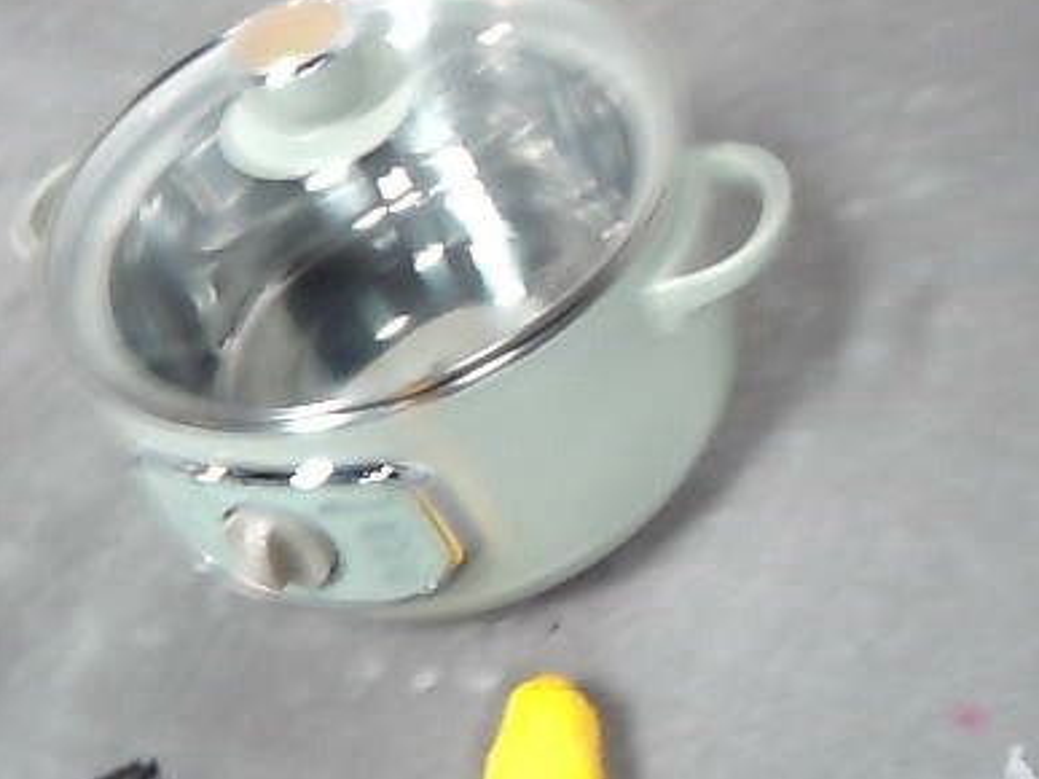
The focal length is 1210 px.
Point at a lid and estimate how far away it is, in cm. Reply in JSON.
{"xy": [347, 213], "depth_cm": 52.9}
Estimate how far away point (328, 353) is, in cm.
55.4
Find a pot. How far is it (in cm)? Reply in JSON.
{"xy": [387, 296], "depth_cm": 55.8}
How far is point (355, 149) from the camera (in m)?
0.444
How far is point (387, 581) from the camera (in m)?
0.423
